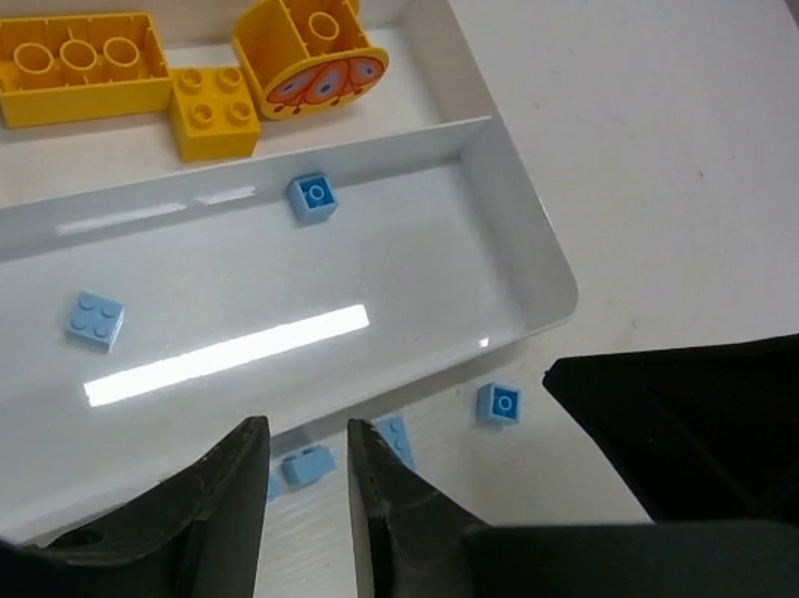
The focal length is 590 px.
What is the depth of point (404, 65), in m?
0.301
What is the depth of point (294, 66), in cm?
22.9
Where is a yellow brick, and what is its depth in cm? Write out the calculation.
Position in the image: (213, 118)
Edges: (169, 114), (255, 114)
Size in pixels = 255 - 169 = 86 px
Physical size ≈ 3.5 cm
Distance from the camera = focal length * physical size / size in pixels = 590 * 3.5 / 86 = 24.0 cm
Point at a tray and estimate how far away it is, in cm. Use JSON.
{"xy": [17, 432], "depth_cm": 20.4}
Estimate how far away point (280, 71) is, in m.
0.238
